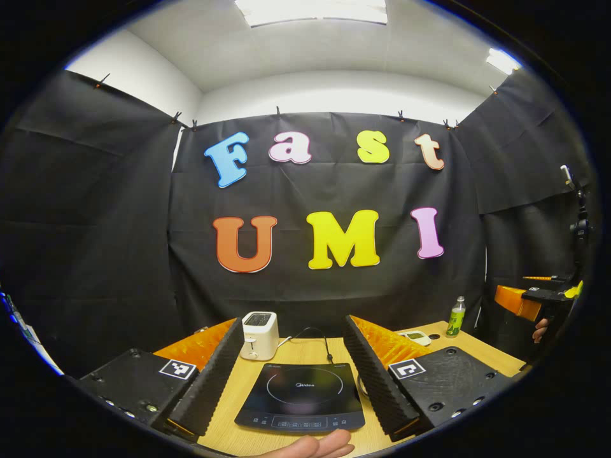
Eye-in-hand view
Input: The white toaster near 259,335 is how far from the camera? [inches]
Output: 21.4in
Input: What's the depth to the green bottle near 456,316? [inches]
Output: 21.5in
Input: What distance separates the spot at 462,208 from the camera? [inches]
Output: 34.3in
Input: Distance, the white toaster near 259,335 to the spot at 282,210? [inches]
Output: 25.2in
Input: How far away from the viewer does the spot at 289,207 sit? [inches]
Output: 38.2in
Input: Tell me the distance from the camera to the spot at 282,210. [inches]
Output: 38.1in
